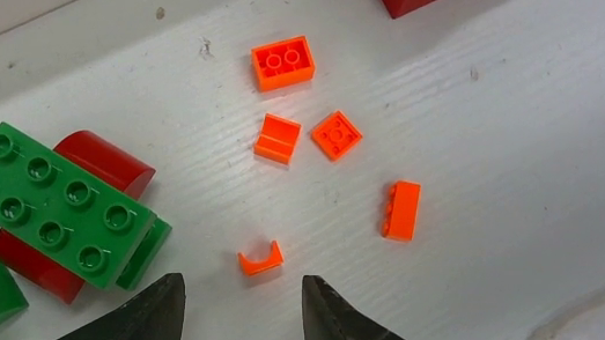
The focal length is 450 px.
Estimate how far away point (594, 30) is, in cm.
20.5
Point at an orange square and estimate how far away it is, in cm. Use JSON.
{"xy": [334, 135], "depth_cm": 19.5}
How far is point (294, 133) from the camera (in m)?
0.192
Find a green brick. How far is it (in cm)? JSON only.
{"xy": [17, 183], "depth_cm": 15.3}
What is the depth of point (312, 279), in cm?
14.2
